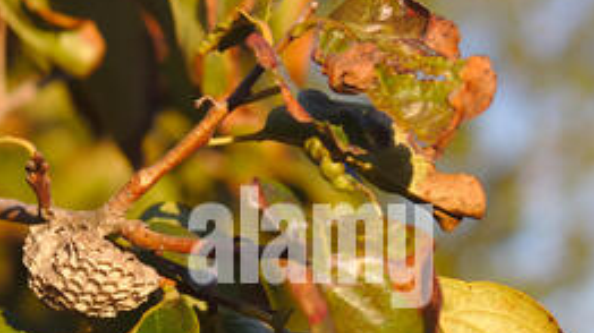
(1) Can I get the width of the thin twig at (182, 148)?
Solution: 0.2 in.
